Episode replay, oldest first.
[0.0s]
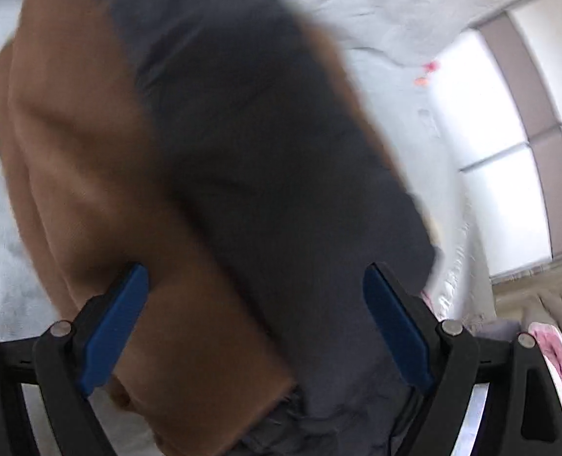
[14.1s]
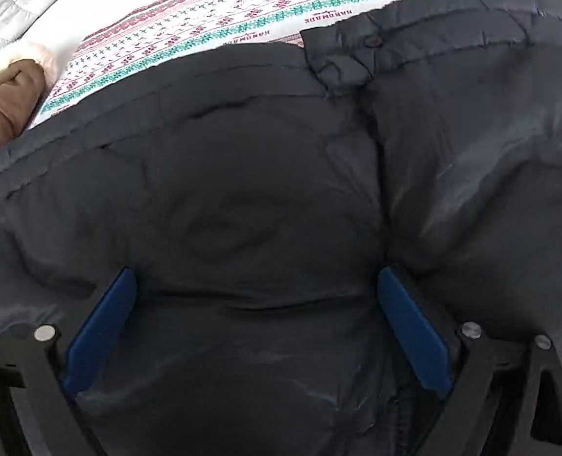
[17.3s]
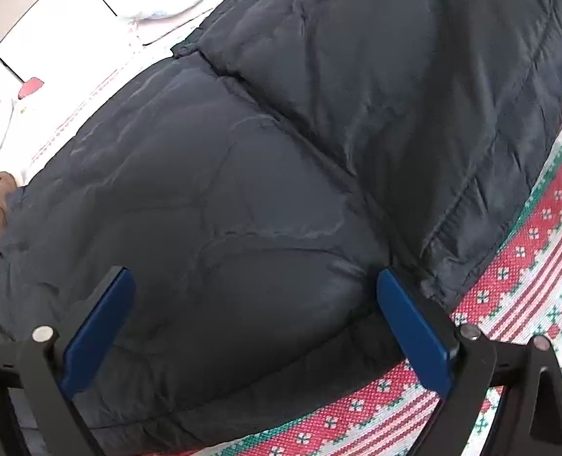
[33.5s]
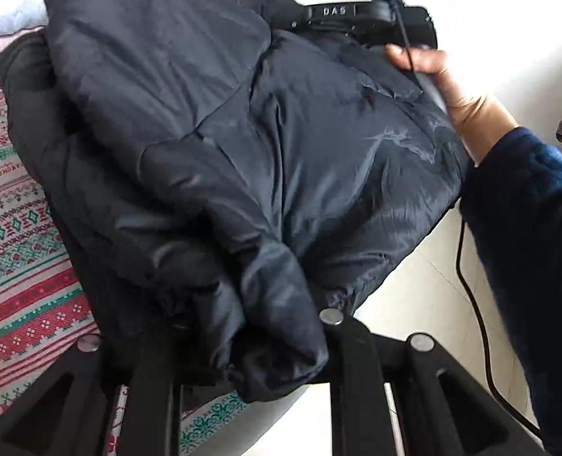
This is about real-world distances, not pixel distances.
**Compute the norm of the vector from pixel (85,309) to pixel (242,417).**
Approx. 121 mm

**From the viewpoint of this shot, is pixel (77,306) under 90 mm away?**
Nope

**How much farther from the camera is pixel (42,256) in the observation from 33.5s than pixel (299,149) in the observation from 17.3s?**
27 mm

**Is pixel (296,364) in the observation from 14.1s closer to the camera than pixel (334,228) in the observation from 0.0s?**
Yep

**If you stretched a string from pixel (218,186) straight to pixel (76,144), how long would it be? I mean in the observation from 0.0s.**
Approx. 70 mm

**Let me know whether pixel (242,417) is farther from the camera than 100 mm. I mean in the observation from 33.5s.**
Yep

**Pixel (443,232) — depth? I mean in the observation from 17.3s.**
Approx. 98 mm

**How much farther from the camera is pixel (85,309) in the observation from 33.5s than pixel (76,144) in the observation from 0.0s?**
59 mm

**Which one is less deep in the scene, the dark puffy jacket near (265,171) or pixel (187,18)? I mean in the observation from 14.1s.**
The dark puffy jacket near (265,171)

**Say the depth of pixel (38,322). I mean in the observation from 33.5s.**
Approx. 141 mm

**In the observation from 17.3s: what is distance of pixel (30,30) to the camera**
Approx. 1064 mm

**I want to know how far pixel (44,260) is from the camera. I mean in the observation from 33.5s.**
Approx. 164 mm

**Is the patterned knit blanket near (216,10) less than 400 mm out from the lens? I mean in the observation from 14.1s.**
Yep

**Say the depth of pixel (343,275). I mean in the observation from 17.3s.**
Approx. 111 mm

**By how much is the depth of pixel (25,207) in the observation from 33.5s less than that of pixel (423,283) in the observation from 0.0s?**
71 mm

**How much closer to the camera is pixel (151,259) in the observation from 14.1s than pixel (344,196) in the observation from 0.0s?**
67 mm

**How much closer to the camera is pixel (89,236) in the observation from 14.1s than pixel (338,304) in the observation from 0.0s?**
53 mm

